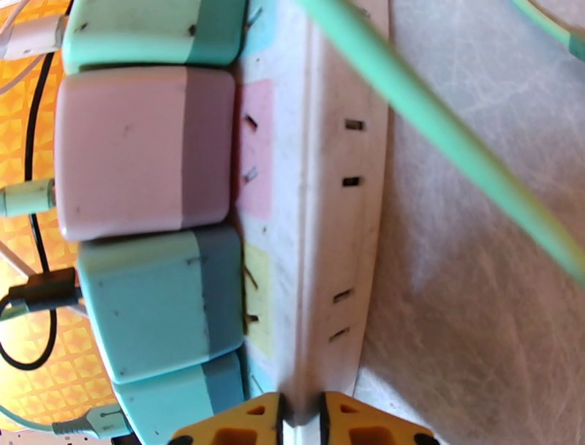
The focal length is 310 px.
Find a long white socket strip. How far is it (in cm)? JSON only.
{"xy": [311, 137], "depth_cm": 5.7}
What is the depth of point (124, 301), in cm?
6.5
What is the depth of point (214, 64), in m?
0.07
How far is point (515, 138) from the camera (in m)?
0.05
